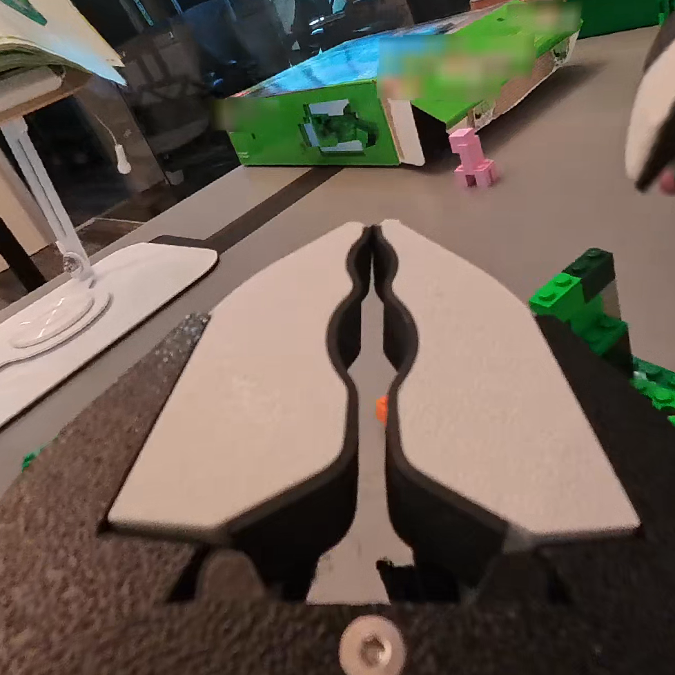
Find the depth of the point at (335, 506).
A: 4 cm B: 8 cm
B
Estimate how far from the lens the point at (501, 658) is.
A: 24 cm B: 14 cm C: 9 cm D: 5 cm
D
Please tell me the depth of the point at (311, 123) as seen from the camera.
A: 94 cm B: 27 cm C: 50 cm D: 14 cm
C
